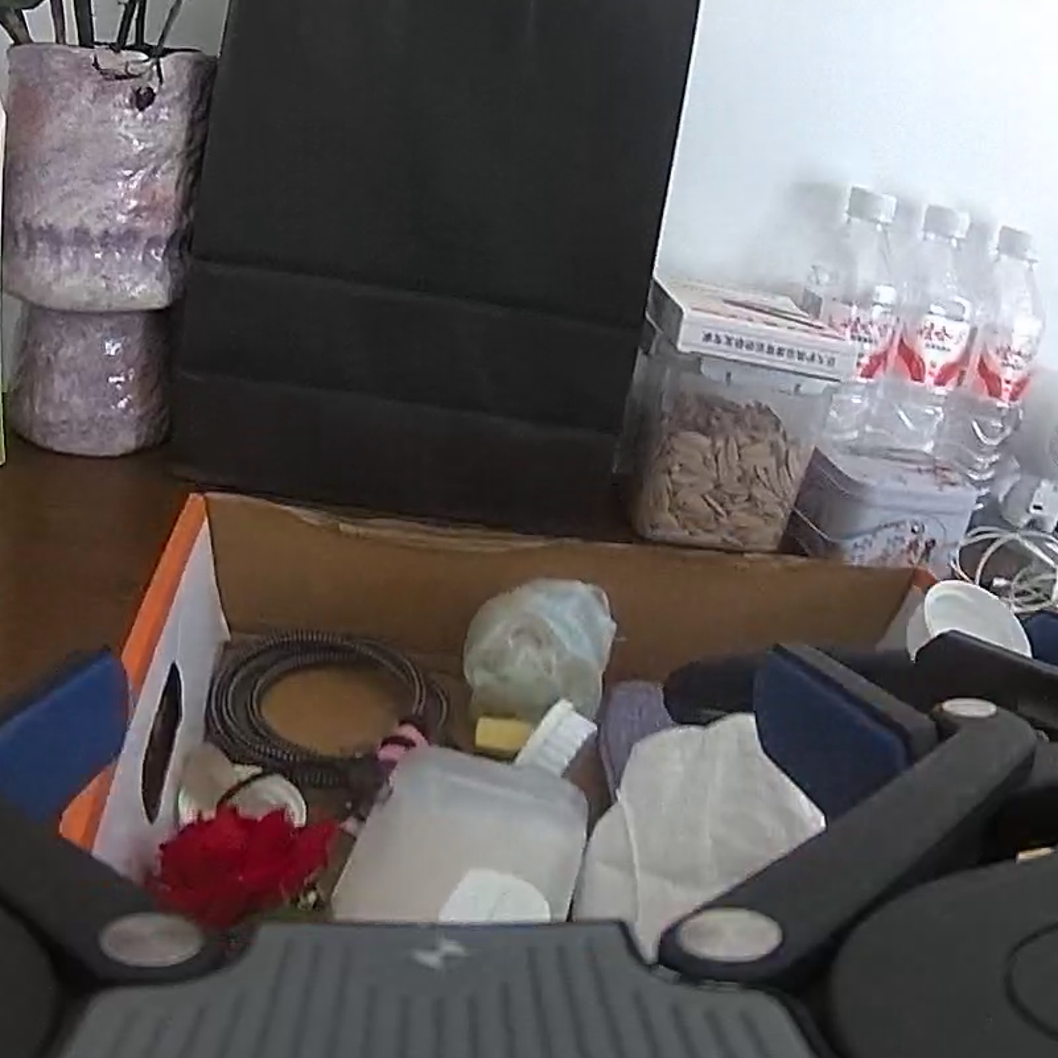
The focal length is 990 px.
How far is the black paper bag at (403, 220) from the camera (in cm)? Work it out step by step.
Actual span ≈ 25.0 cm
Endpoints: (196, 186), (654, 262)
Span in pixels = √((654 - 196)² + (262 - 186)²) = 464 px
Depth = focal length · actual span / span in pixels = 990 · 25.0 / 464 = 53.3 cm
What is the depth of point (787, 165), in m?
0.617
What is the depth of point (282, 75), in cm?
49.8
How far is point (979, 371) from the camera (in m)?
0.612
